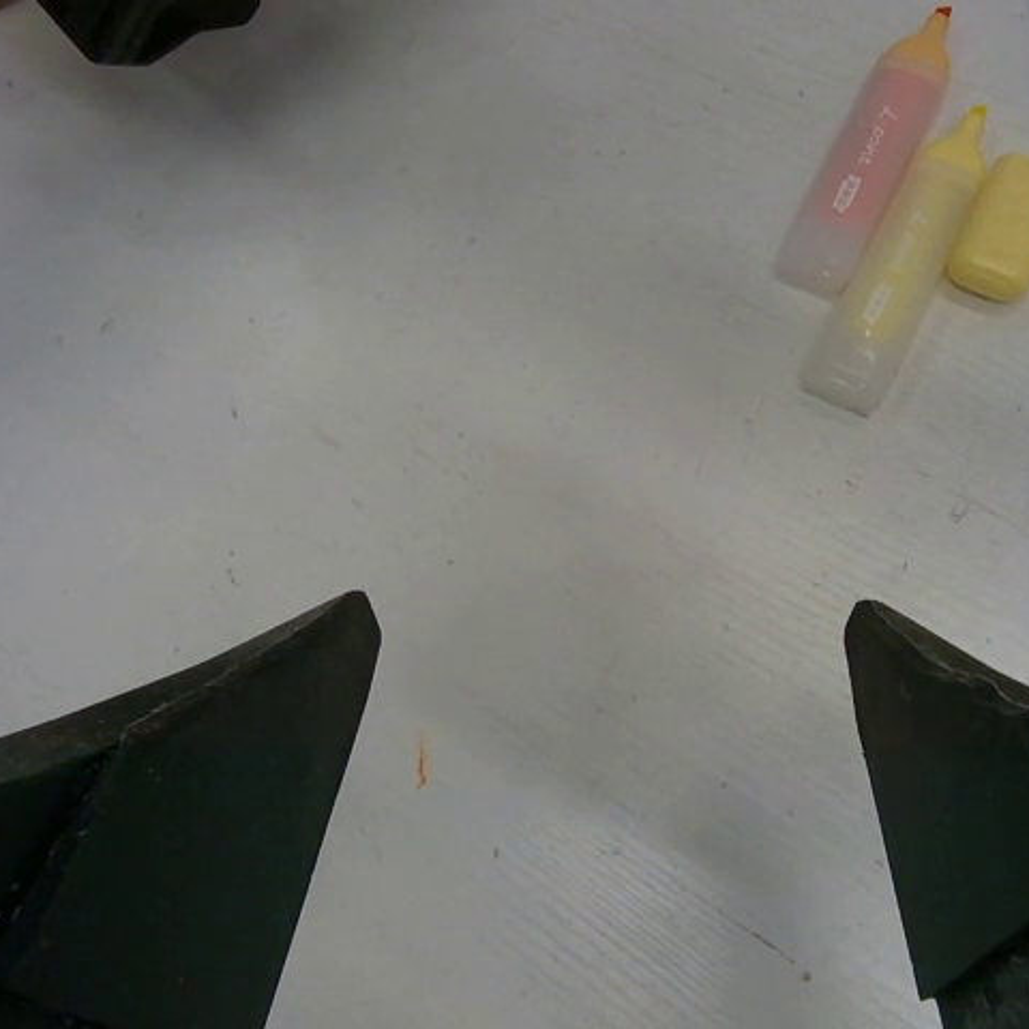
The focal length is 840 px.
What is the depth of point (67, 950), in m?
0.072
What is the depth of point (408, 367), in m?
0.277
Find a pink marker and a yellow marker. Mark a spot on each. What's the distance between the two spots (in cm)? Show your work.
Pink marker: pixel (888, 123), depth: about 25.4 cm
Yellow marker: pixel (880, 311), depth: about 24.2 cm
Offset across the image: about 6.1 cm
Depth offset = 25.4 - 24.2 = 1.2 cm
Distance = sqrt(offset across the image^2 + depth offset^2) = sqrt(6.1^2 + 1.2^2) = 6.2 cm
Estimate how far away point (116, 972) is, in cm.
7.9
